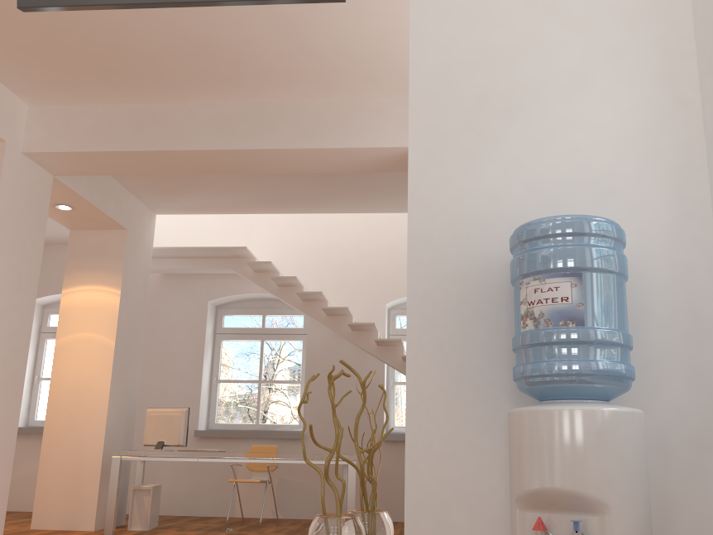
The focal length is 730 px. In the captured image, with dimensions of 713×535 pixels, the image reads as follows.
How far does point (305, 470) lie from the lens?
29.0ft

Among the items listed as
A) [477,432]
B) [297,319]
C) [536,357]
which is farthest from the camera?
[297,319]

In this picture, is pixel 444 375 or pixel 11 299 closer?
pixel 444 375

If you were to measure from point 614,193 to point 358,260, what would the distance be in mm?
6778

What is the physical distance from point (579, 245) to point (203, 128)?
407 centimetres

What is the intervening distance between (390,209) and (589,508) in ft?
20.5

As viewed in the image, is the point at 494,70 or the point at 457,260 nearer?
the point at 457,260

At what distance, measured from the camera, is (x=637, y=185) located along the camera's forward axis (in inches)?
107

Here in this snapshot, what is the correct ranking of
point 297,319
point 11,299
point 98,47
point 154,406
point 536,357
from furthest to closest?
1. point 297,319
2. point 154,406
3. point 11,299
4. point 98,47
5. point 536,357

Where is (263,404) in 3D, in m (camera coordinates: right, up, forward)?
(-1.41, -2.08, 11.20)

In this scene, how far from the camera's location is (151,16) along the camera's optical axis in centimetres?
464

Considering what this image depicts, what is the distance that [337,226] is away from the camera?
31.4 ft

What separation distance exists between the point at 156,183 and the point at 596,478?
20.8 feet

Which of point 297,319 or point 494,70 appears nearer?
point 494,70

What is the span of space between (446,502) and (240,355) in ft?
30.2

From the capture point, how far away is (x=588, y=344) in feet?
7.10

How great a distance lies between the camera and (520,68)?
9.45 feet

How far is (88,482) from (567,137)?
20.0 feet

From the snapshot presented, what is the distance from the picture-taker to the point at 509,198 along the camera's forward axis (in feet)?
9.03

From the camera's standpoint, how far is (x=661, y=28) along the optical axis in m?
2.86

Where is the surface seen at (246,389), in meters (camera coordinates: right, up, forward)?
(-1.67, -1.86, 11.30)

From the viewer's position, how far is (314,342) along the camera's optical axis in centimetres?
922

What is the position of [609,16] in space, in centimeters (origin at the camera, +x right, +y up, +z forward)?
(101, 100, 289)
